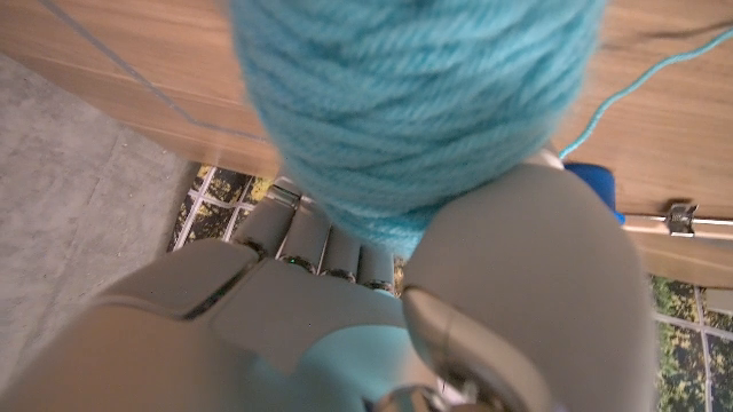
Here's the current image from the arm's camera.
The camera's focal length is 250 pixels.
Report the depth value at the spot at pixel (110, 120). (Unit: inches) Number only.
19

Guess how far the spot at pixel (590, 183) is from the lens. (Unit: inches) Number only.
10

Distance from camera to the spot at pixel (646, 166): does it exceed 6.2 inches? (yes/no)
Yes.

